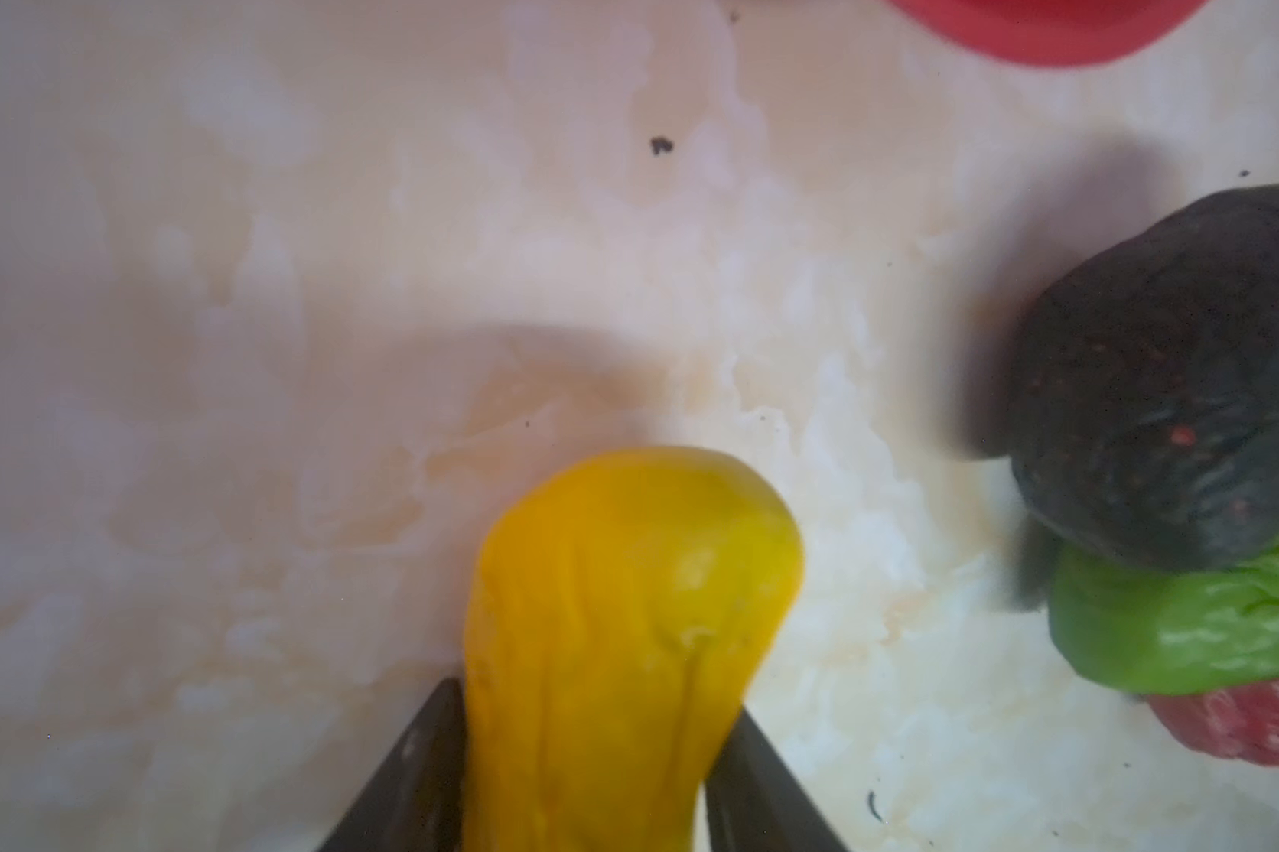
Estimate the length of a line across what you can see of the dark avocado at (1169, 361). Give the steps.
Actual size: about 7.1 cm
Opposite edges: (1169, 216), (1169, 571)
Size in pixels = 571 - 216 = 355 px
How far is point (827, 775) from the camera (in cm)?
13.0
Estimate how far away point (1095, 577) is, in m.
0.122
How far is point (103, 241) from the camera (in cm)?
7.3
